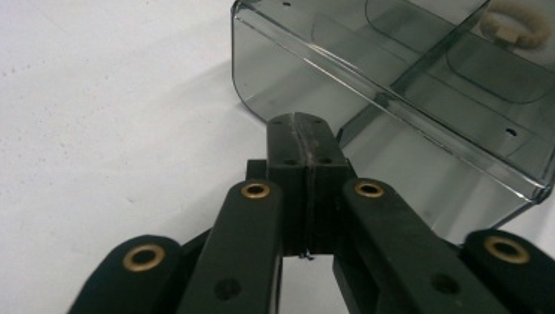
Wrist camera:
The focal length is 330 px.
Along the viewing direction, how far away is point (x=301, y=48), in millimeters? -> ~117 millimeters
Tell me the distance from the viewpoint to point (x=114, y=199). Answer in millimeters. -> ~123 millimeters
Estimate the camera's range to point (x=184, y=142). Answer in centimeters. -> ~14.4 centimeters
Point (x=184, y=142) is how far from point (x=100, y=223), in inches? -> ~1.8 inches
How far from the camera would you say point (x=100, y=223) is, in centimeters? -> ~11.6 centimeters
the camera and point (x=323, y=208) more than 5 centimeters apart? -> yes
